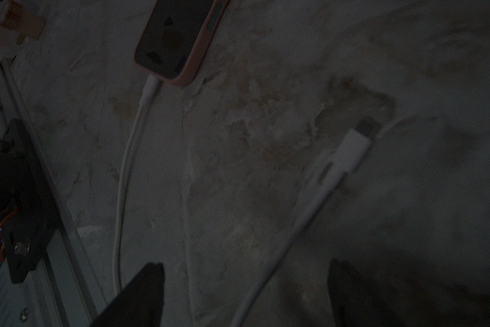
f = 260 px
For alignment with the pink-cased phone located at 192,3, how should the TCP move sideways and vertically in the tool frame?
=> Left by 1.7 inches, up by 3.0 inches
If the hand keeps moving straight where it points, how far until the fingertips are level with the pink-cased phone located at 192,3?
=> About 5.7 inches
